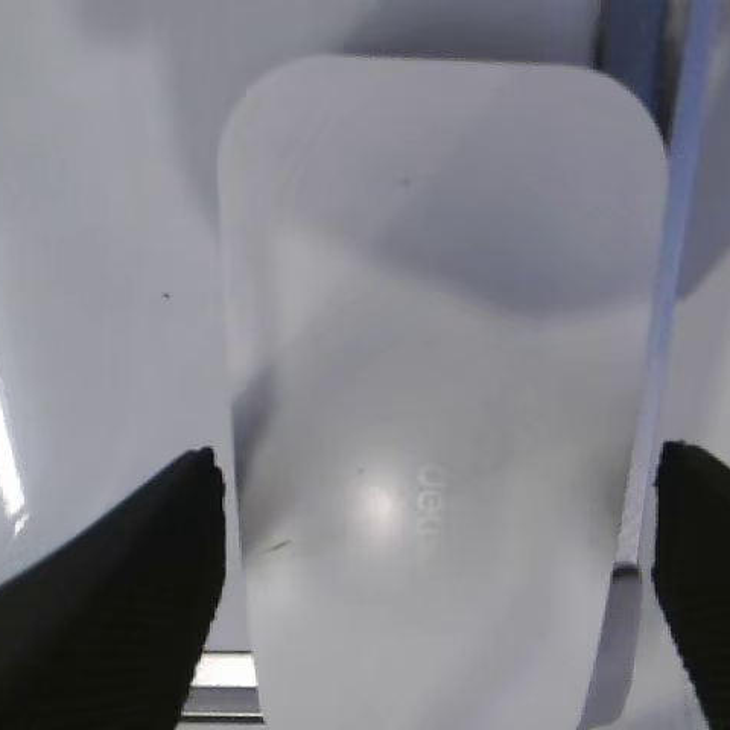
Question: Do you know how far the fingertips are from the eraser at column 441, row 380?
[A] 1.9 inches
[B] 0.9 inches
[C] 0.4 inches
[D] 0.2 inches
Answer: [B]

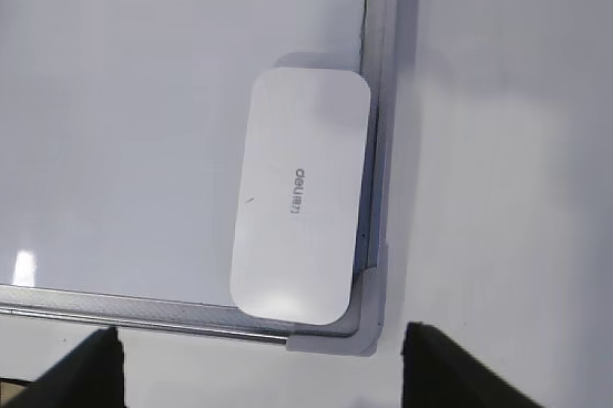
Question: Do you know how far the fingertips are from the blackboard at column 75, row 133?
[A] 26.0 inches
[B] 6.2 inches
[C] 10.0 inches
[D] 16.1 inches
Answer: [C]

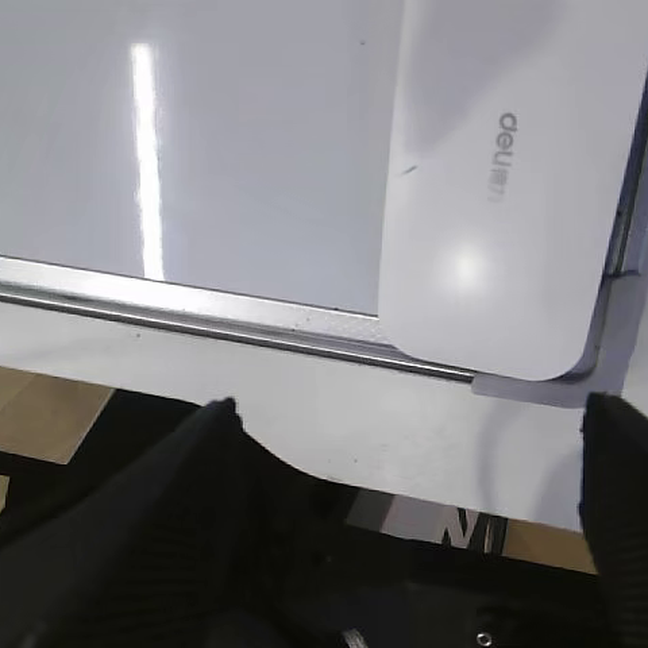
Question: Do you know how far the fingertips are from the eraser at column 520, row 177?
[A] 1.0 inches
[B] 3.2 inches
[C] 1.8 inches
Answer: [B]

